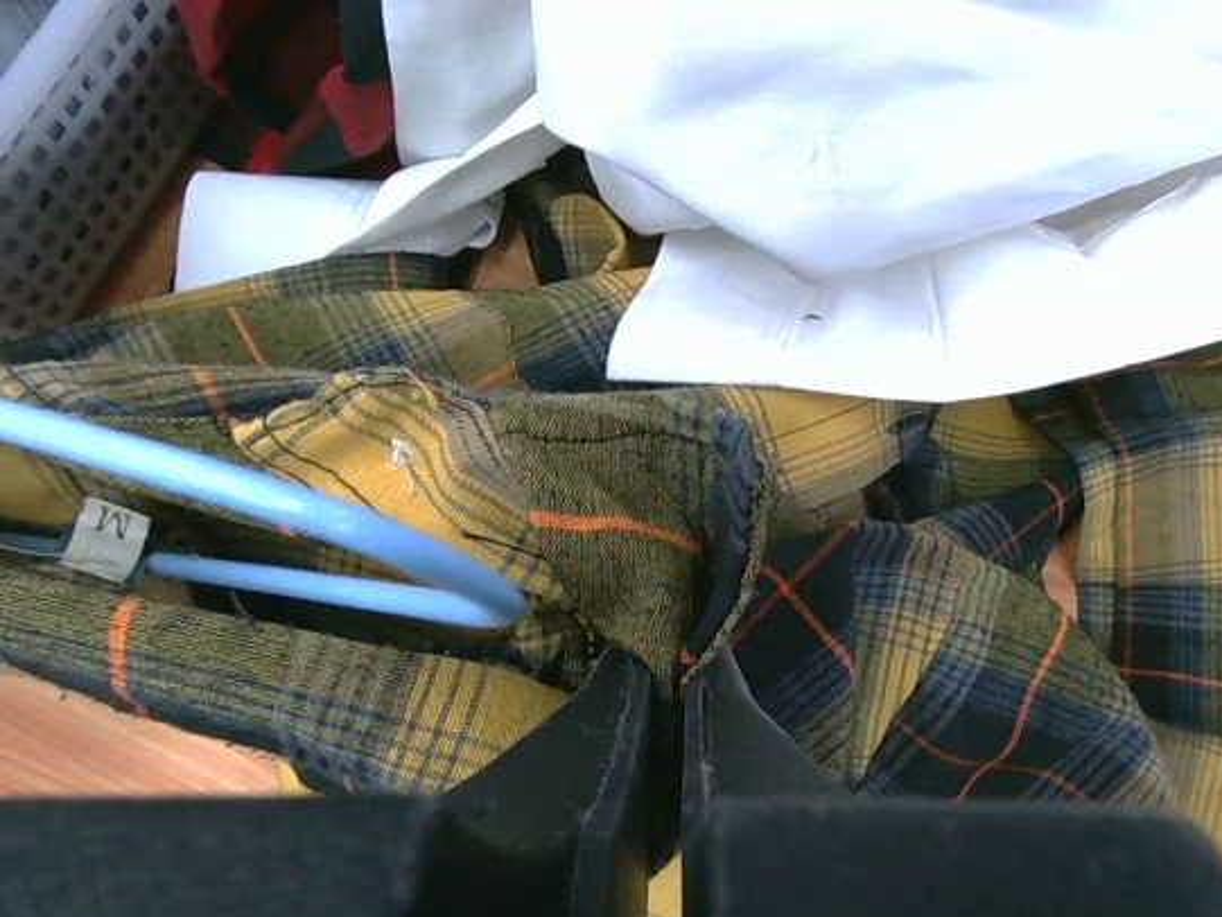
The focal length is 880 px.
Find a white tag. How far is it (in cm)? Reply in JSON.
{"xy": [107, 540], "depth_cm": 14.2}
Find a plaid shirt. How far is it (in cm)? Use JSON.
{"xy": [861, 543], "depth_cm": 24.5}
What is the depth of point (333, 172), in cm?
31.5
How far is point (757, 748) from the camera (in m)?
0.093
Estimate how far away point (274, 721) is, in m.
0.129
